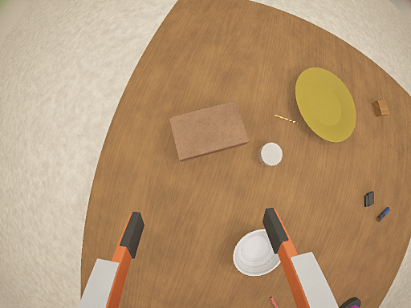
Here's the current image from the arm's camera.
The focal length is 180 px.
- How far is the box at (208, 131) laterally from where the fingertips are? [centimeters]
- Something like 1.1 cm right.
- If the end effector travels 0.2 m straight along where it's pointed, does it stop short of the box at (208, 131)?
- nope
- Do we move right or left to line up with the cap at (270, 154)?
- Right!
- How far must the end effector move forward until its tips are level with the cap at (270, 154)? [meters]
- 0.131 m or so.
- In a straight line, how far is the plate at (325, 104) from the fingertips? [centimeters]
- The plate at (325, 104) is 32.2 cm away.
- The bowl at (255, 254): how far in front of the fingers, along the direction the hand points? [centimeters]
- The bowl at (255, 254): 5.6 cm.
